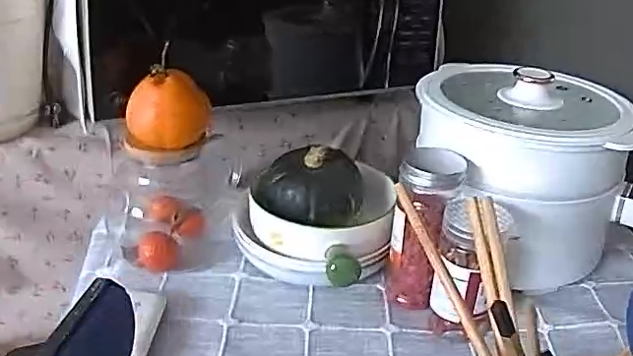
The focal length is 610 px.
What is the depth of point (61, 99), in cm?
67.0
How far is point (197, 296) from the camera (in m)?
0.53
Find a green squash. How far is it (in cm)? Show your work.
Position in the image: (311, 186)
Edge pixels: (253, 185), (363, 185)
Span in the image = 363 - 253 = 110 px
Physical span ≈ 10.9 cm
Distance from the camera = focal length * physical span / span in the image = 610 * 10.9 / 110 = 60.4 cm
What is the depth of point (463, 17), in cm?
102.0
